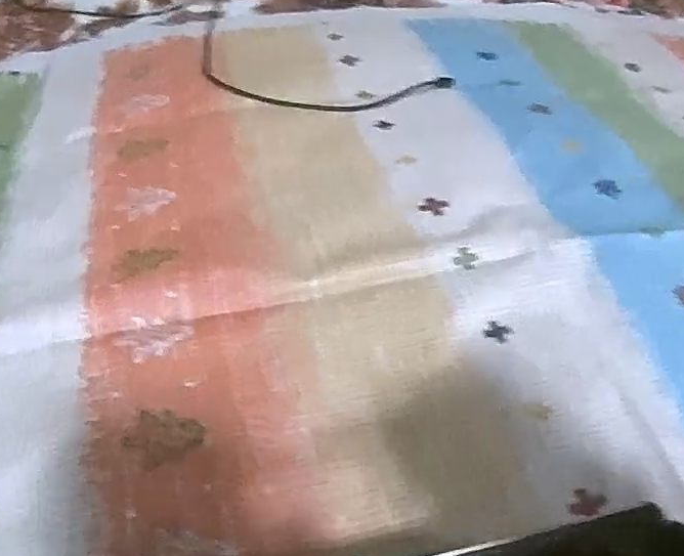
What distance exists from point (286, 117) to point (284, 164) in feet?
0.220

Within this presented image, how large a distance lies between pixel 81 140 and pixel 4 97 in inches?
6.20

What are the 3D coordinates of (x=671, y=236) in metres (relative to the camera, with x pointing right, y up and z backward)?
(0.236, 0.040, -0.415)

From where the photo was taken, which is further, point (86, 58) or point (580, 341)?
point (86, 58)

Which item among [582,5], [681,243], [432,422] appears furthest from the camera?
[582,5]

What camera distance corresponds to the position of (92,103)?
20.90 inches

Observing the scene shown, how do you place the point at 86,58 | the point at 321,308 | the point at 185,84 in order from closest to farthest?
the point at 321,308 → the point at 185,84 → the point at 86,58

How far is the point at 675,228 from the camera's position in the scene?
16.62 inches

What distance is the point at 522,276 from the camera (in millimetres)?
378

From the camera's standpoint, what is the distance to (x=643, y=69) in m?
0.643

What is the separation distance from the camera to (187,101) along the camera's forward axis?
525 mm

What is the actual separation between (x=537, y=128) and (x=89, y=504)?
0.439 metres

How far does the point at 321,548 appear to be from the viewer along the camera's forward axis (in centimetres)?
25.7

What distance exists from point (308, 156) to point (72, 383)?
0.791ft

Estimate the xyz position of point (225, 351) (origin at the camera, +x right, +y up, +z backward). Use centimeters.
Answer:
(-6.3, -3.8, -33.7)

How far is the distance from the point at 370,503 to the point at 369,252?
0.553 feet

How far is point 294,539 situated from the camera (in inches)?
10.21

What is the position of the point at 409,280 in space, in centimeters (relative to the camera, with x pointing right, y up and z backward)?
(4.0, -0.1, -37.7)

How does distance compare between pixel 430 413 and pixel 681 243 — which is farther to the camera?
pixel 681 243

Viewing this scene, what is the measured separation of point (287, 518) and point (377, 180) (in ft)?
0.846

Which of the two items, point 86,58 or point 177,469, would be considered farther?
point 86,58

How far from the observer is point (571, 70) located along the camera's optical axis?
0.612m

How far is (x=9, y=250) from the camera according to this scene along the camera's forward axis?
395mm
